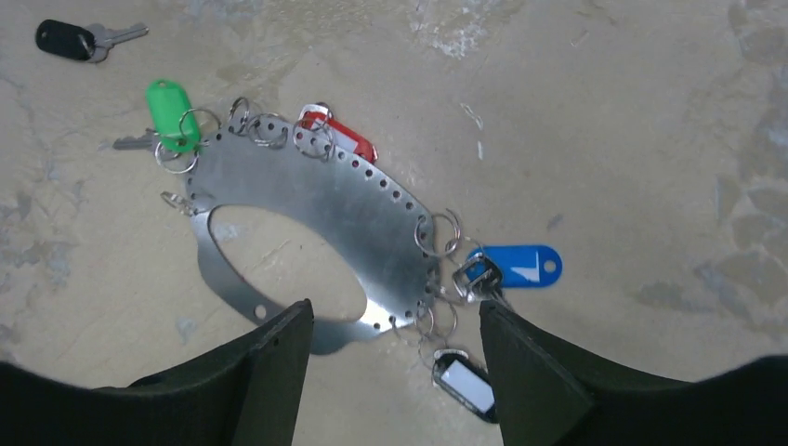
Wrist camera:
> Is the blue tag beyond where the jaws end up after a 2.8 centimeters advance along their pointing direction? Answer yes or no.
Yes.
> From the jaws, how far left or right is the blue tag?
6.4 centimeters right.
